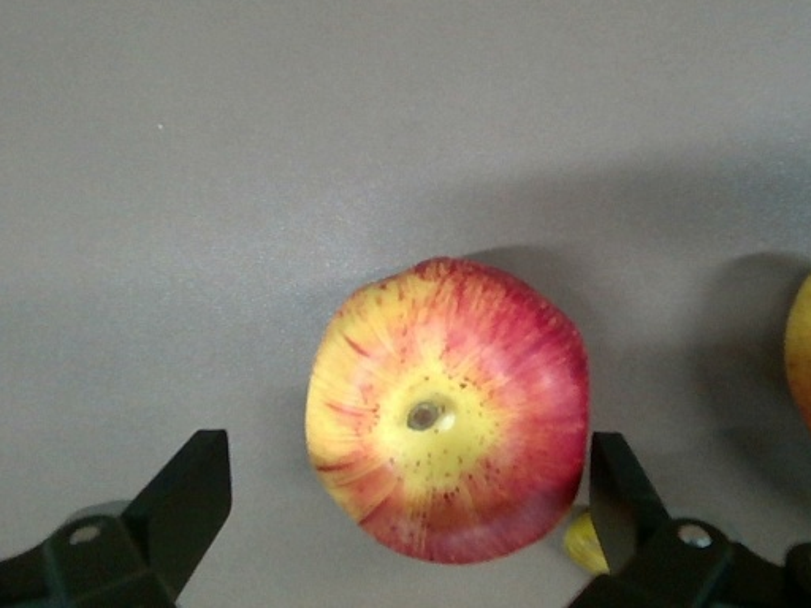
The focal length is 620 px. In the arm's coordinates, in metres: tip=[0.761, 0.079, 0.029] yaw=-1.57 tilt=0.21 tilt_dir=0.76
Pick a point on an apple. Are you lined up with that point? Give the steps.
Apple: pixel (447, 433)
Going straight down, the gripper lands at: (410, 466)
Gap right in the image ≈ 0.015 m
Gap up in the image ≈ 0.017 m
Image right, in the arm's axes = (cos(yaw), sin(yaw)) = (cos(-1.57), sin(-1.57)) = (0.001, -1.000)
Image up, in the arm's axes = (-sin(yaw), cos(yaw)) = (1.000, 0.001)
Move = gap right * image right + gap up * image up = 0.015 * (0.001, -1.000) + 0.017 * (1.000, 0.001) = (0.017, -0.015) m
Target = tip + move = (0.761, 0.079) + (0.017, -0.015) = (0.778, 0.064) m
Distance to move = sqrt(0.017^2 + (-0.015)^2) = 0.023 m
Lined up (within 0.02 m)? 0.023 >= 0.02, so no
